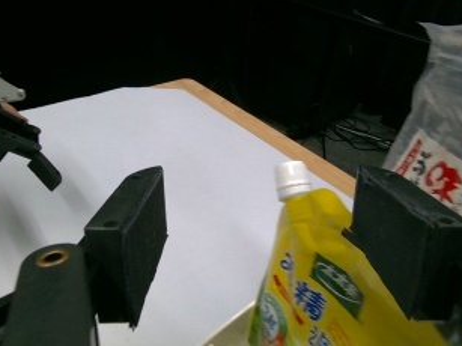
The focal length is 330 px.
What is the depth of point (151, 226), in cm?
8.4
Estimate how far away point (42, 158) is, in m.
0.358
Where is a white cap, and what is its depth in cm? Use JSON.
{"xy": [292, 176], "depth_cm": 19.4}
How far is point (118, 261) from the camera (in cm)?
6.8
